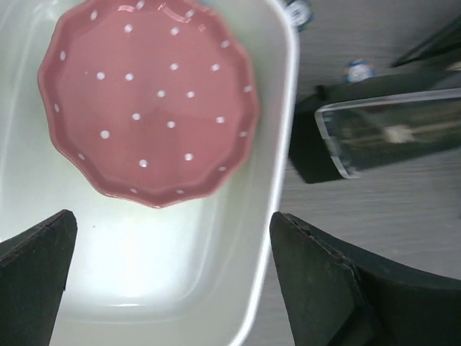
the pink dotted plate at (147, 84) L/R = left
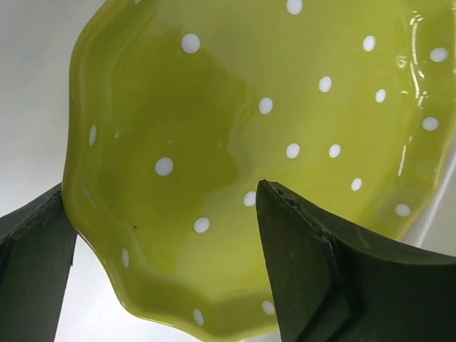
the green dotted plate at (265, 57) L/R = right
